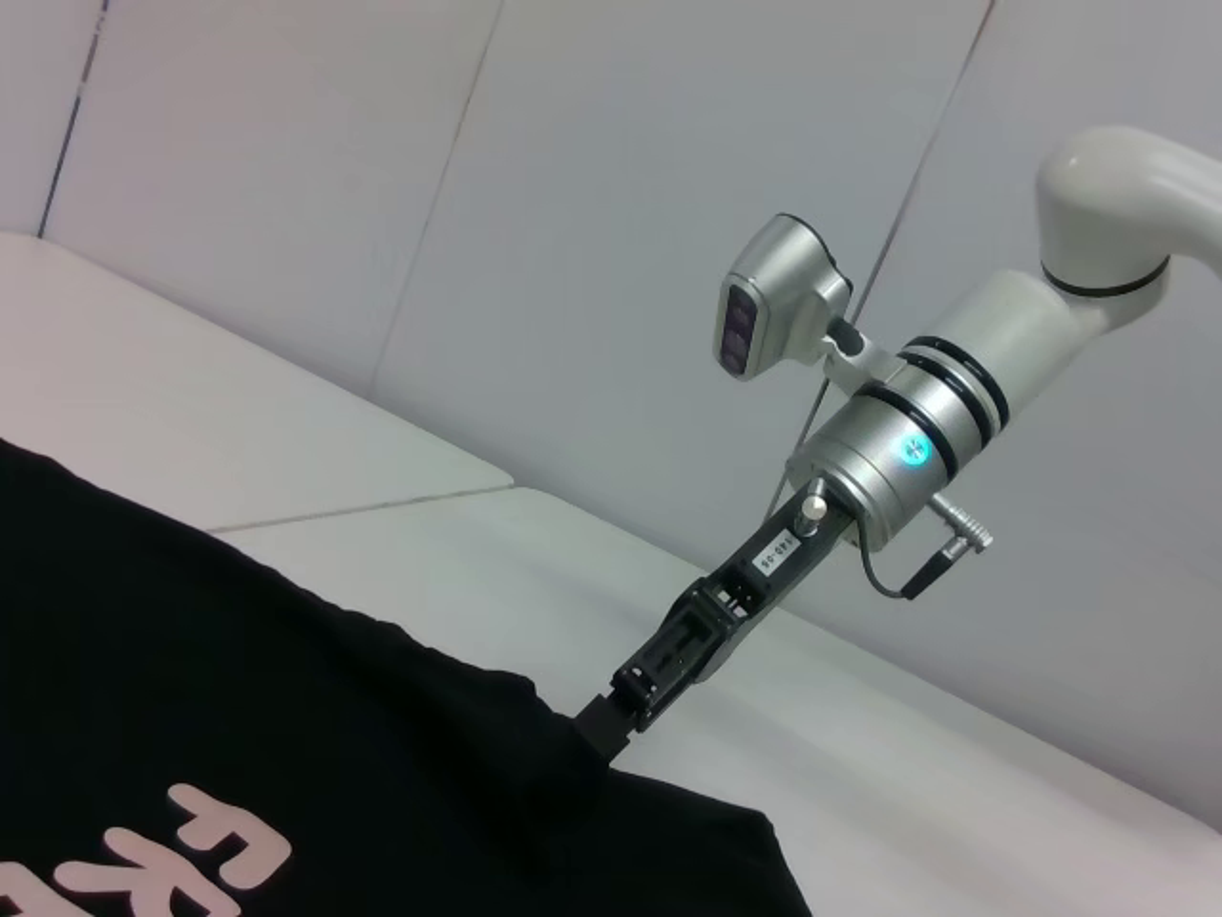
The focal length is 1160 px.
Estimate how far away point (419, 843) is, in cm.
40.6
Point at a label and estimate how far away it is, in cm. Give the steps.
Pixel: (783, 545)
Edge pixels: (759, 570), (793, 536)
Size in the image = sqrt((793 - 759)^2 + (570 - 536)^2) = 48 px
True size: about 2.0 cm
Distance from the camera = focal length * true size / size in the image = 1160 * 2.0 / 48 = 48.3 cm
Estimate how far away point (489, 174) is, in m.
0.908
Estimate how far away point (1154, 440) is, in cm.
75.8
